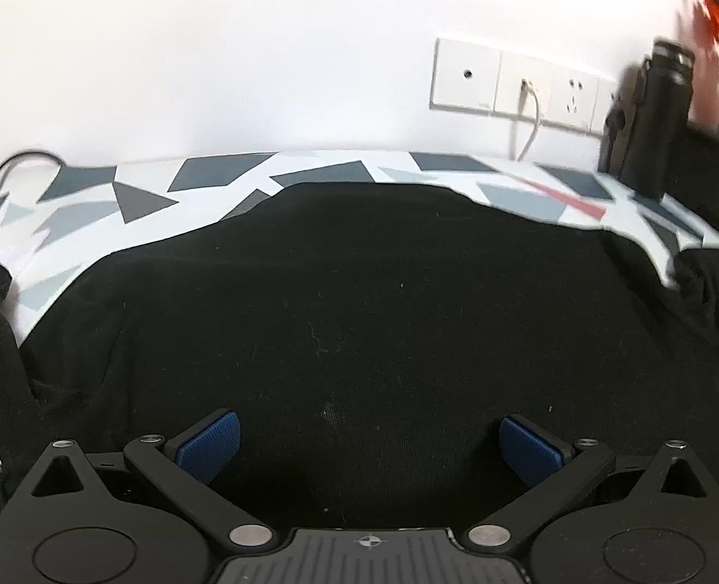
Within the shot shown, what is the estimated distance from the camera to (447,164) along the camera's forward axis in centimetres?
41.6

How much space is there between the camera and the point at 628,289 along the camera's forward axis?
224 mm

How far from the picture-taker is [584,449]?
0.251ft

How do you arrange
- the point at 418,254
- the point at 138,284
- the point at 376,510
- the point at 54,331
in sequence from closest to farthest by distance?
the point at 376,510 < the point at 54,331 < the point at 138,284 < the point at 418,254

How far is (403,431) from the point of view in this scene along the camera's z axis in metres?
0.138

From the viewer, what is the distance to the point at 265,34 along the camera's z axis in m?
0.351

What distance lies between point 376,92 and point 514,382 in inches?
14.13

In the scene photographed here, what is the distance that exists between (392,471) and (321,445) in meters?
0.026

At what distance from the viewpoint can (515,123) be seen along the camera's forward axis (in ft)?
1.457

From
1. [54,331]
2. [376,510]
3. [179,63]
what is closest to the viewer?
[376,510]

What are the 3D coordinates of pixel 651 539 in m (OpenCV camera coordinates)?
(0.044, 0.036, 0.040)

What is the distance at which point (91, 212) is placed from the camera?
0.946 ft

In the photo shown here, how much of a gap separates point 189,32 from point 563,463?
0.459 m

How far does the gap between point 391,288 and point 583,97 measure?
1.429 ft

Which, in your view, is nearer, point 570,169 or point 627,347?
point 627,347

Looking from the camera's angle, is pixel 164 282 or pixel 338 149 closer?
pixel 164 282

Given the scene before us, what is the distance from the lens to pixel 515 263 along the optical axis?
235mm

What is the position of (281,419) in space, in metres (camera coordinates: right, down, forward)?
(-0.028, 0.045, 0.138)

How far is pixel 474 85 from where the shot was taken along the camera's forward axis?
16.21 inches

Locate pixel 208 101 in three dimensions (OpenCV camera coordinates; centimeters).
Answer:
(-16.1, -20.6, 38.0)

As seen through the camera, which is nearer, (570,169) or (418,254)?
(418,254)

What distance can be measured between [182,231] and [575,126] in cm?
48.3

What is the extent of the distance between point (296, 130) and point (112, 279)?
28.9cm
